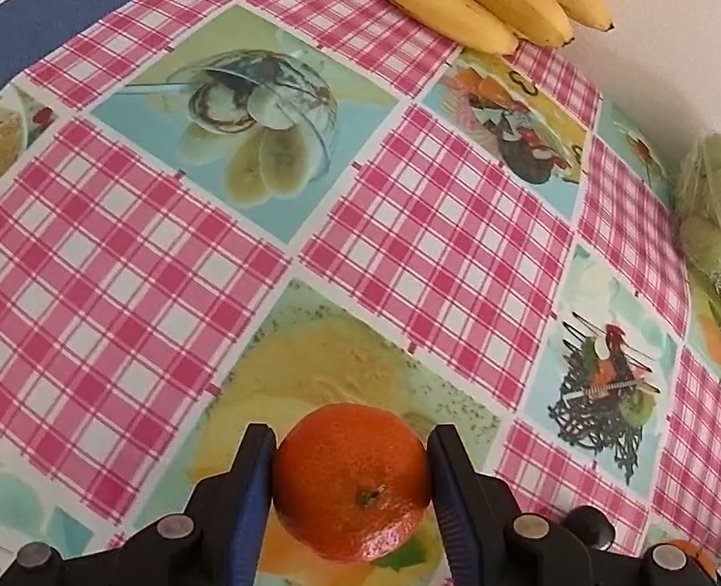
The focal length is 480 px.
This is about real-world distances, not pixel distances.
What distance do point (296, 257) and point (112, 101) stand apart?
4.64 inches

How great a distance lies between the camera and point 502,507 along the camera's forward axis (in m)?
0.084

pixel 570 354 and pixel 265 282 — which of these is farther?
pixel 570 354

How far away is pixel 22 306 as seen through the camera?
0.147m

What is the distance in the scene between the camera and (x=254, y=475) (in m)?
0.094

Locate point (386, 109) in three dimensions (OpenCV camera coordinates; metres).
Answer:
(0.015, -0.101, 0.247)

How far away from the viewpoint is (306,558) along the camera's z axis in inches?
6.15

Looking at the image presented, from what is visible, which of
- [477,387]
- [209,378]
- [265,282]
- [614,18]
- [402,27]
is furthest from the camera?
[614,18]

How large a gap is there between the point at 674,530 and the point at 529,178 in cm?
24.6

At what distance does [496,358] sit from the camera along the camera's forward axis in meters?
0.219

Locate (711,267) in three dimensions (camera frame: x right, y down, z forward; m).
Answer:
(0.284, -0.024, 0.309)

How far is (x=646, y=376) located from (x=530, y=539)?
24.2 centimetres

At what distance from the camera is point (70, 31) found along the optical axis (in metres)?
0.195

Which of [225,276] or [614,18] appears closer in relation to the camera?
[225,276]

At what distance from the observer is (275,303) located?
187 mm

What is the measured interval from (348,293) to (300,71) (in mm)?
127

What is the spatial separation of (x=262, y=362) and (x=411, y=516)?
3.65 inches

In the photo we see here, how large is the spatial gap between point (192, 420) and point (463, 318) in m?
0.128

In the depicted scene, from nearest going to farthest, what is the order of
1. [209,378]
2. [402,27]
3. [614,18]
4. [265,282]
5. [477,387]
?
[209,378]
[265,282]
[477,387]
[402,27]
[614,18]

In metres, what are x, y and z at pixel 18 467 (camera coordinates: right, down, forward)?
(-0.120, 0.060, 0.127)

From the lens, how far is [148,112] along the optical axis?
195 millimetres

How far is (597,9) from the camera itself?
298mm

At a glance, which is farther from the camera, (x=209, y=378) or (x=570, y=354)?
(x=570, y=354)
